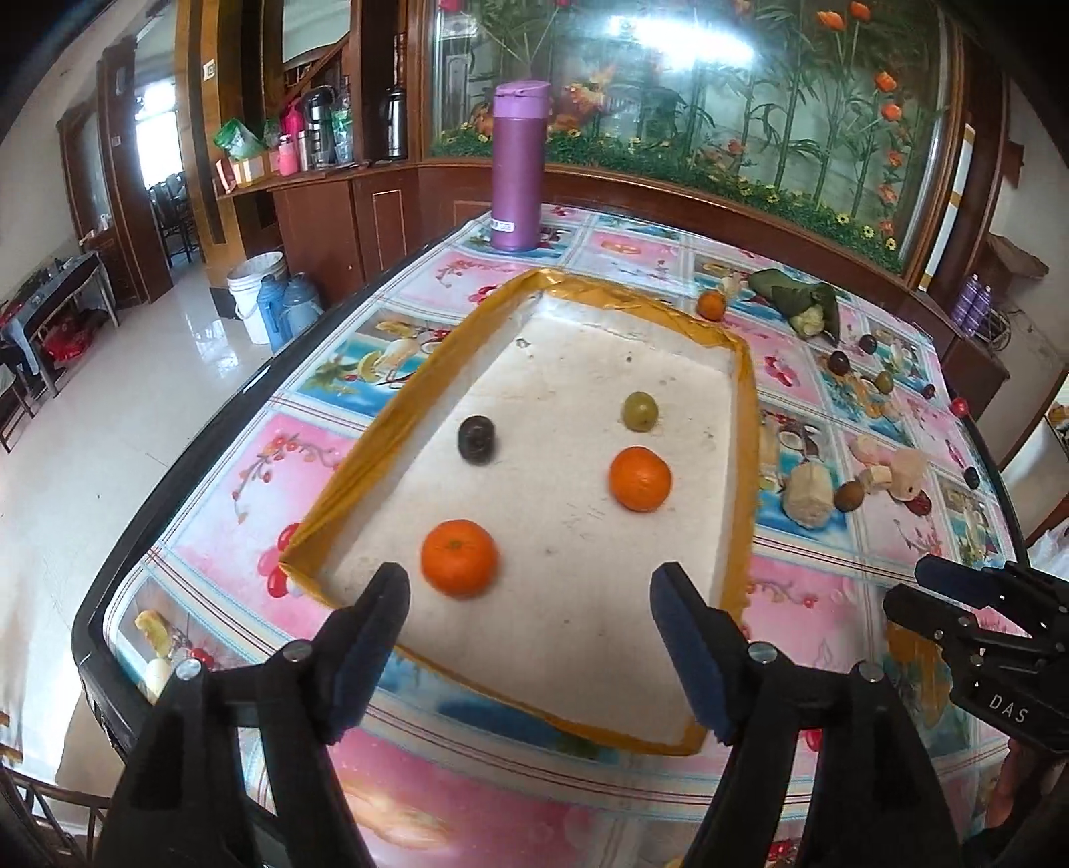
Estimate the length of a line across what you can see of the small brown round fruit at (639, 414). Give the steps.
Actual size: about 2.6 cm
Endpoints: (636, 431), (644, 392)
Size in the image = sqrt((644 - 636)^2 + (431 - 392)^2) = 40 px
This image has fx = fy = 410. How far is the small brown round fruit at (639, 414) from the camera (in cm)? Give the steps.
Depth = focal length * actual size / size in the image = 410 * 2.6 / 40 = 26.6 cm
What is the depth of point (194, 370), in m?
1.526
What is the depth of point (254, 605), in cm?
16.8
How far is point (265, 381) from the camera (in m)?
0.276
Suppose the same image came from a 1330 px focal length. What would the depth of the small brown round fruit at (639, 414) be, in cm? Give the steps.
Depth = focal length * actual size / size in the image = 1330 * 2.6 / 40 = 86.5 cm
